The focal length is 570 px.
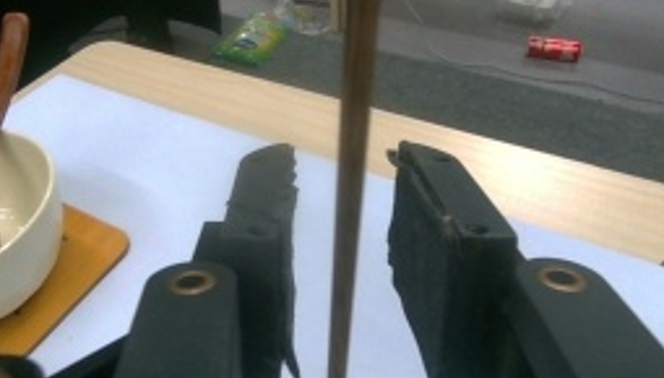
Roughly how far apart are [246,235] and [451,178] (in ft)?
0.109

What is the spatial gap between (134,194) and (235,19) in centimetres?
162.2

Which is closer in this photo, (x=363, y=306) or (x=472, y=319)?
(x=472, y=319)

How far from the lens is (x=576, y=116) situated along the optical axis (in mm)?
1500

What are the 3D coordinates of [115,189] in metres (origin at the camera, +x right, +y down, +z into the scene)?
(-0.148, 0.000, 0.379)

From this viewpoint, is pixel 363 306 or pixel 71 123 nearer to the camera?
pixel 363 306

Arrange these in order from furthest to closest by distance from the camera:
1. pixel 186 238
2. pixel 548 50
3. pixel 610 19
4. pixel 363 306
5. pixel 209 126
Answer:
1. pixel 610 19
2. pixel 548 50
3. pixel 209 126
4. pixel 186 238
5. pixel 363 306

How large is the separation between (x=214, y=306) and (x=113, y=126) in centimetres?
40.1

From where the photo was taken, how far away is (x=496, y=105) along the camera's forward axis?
1.533 metres

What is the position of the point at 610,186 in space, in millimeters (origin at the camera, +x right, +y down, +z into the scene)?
(191, -3, 402)

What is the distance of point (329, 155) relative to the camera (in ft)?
1.396

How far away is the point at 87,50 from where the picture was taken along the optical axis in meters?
0.550

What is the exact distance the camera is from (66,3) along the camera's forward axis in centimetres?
135.9

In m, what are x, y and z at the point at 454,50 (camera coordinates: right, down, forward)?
(0.371, -0.424, 1.736)

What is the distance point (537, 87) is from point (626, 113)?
0.228m

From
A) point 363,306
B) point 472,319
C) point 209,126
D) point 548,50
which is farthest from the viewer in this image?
point 548,50

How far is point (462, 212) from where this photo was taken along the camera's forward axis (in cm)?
7.9

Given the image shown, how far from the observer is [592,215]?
38.4cm

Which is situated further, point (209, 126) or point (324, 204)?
point (209, 126)

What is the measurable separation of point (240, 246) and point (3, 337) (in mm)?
281

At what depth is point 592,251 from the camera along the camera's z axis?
333mm

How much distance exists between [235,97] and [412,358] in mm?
281

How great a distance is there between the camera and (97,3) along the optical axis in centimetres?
148.5
